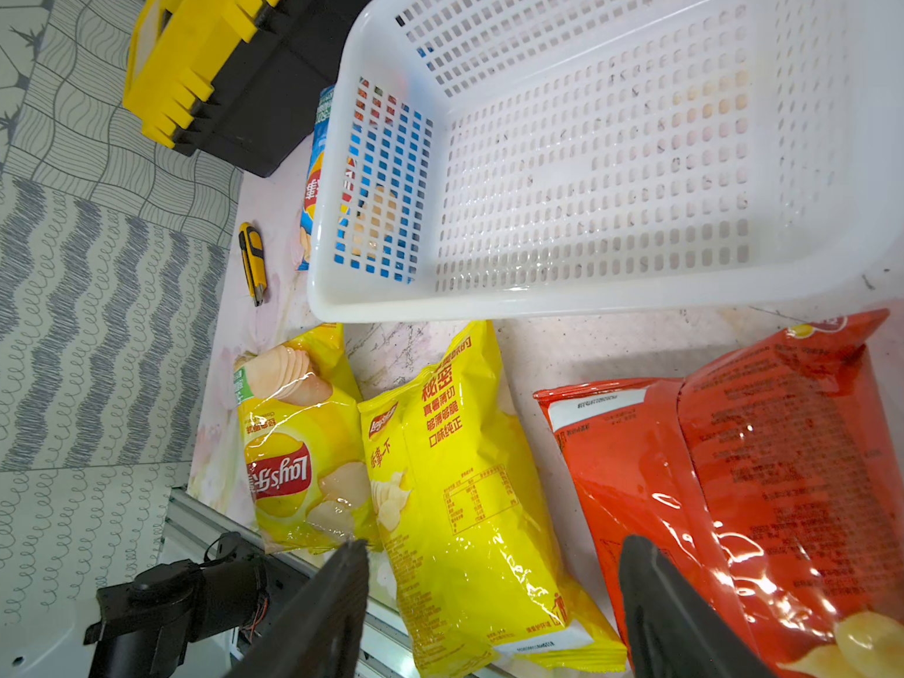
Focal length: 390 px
State the up/down offset of the white basket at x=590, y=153 from the gripper's pointing line in the gripper's frame.
[A] 7.0 centimeters up [B] 7.0 centimeters down
Answer: A
left or right of the jaws: the white basket
[A] right [B] left
Answer: A
How far is the red bag at x=741, y=464 laterally from where the fingertips are?
[A] 10.4 centimeters left [B] 10.4 centimeters right
Answer: B
In the gripper frame, what's the up/down move from the current aim to the close yellow bag at x=489, y=597?
[A] 15.3 centimeters down [B] 15.3 centimeters up
Answer: A
For this image, determine the depth of the red bag at x=741, y=464.
[A] 31.5 centimeters [B] 16.3 centimeters
Answer: B
What distance separates the close yellow bag at x=489, y=597 from the camera?
[A] 39.8 centimeters [B] 24.0 centimeters [C] 14.4 centimeters
Answer: B
